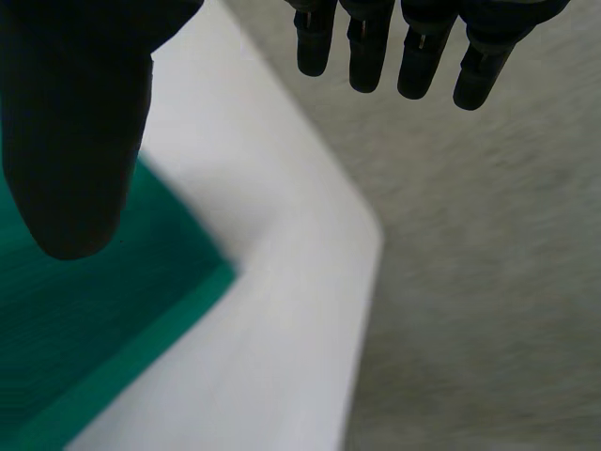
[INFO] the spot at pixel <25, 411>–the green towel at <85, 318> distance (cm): 4.9
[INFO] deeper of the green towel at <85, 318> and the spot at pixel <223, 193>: spot at pixel <223, 193>
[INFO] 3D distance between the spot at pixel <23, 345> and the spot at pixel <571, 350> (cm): 80.8
